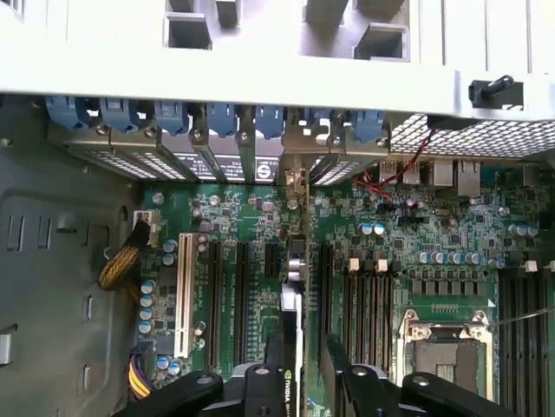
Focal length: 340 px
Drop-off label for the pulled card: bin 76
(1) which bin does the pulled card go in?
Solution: bin 76
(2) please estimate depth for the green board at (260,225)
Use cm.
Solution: 26cm
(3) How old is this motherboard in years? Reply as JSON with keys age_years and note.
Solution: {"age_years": null, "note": "can't tell the age from a photo"}
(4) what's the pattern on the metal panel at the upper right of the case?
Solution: perforated mesh of small holes
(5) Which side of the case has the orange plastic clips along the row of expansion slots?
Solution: Those clips are blue, not orange, and they run along the top edge of the board.
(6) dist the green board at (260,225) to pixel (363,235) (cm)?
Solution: 8cm
